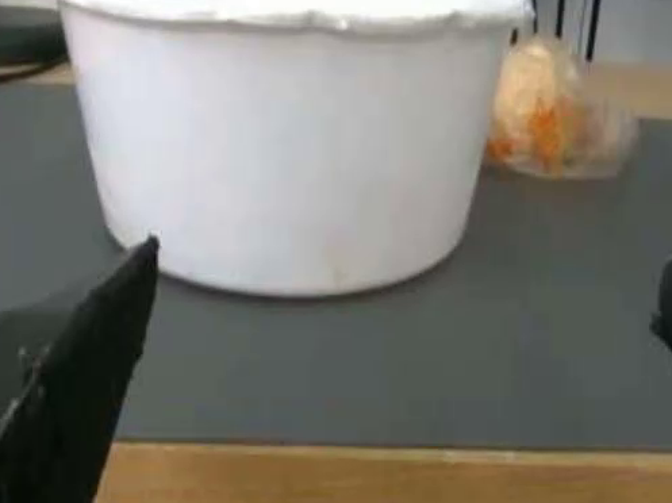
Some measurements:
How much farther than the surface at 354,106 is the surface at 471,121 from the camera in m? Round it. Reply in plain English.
I'd say 0.04 metres.
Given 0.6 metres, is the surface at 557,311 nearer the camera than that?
Yes
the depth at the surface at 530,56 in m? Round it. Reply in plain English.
The camera is 0.43 metres from the surface at 530,56.
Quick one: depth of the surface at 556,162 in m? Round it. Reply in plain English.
0.41 metres or so.
